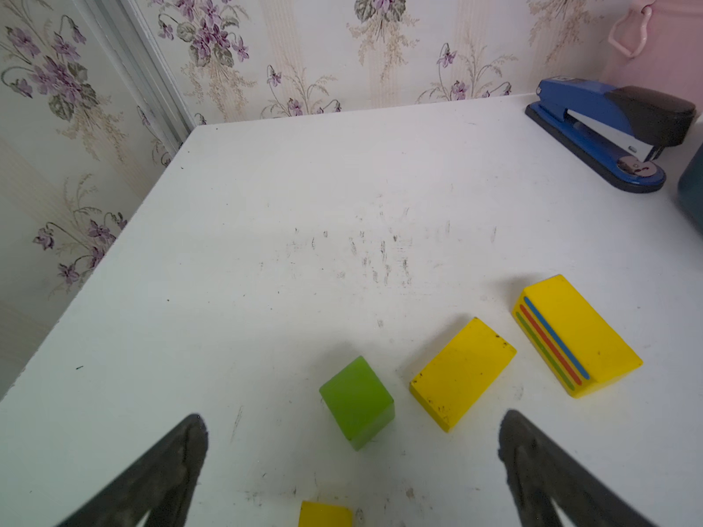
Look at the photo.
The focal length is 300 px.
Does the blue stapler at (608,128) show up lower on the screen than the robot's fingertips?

no

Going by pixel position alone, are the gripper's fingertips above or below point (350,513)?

above

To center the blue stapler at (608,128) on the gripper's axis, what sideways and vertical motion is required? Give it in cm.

23 cm right, 7 cm up

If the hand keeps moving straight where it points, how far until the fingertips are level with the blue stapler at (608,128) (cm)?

22 cm

